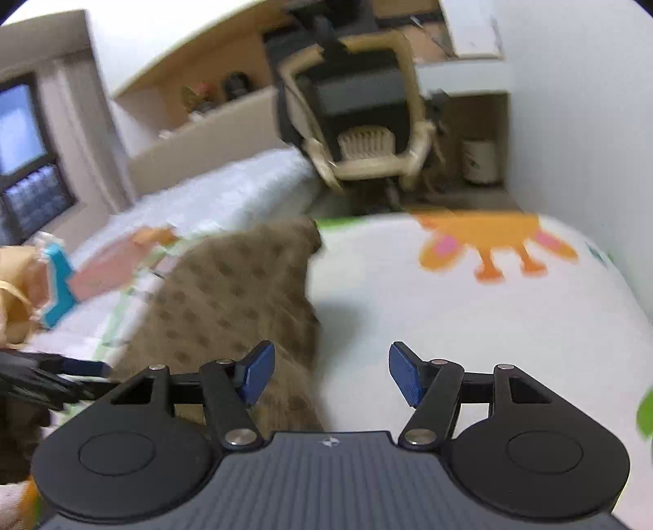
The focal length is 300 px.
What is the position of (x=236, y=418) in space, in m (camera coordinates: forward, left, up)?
(0.063, 0.022, -0.033)

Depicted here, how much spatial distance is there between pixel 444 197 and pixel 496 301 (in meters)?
1.478

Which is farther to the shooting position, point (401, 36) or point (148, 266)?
point (401, 36)

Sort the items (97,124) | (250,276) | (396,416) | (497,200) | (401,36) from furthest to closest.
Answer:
(97,124)
(497,200)
(401,36)
(250,276)
(396,416)

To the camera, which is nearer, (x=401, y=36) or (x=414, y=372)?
(x=414, y=372)

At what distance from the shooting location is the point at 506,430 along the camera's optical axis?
5.3 cm

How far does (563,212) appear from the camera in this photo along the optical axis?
2.577 feet

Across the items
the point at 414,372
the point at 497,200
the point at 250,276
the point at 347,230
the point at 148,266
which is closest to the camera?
the point at 414,372

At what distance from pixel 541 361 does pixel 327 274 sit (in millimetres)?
233

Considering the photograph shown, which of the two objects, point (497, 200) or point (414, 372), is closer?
point (414, 372)

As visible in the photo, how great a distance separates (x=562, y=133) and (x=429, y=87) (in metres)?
0.665

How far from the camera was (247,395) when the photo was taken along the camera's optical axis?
9.0cm

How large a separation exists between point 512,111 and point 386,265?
1.291m

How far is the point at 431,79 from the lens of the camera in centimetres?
107.2

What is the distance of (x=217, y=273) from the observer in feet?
0.690

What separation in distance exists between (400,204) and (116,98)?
2.094 metres

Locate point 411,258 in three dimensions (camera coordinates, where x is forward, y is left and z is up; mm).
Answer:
(309, -83, 19)

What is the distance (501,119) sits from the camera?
1239 millimetres

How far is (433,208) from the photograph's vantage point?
1355 mm

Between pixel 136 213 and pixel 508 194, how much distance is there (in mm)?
2037

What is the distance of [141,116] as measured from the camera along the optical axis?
1705mm

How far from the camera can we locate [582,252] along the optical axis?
243 mm

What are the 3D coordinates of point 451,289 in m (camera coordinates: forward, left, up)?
(0.260, -0.108, -0.011)
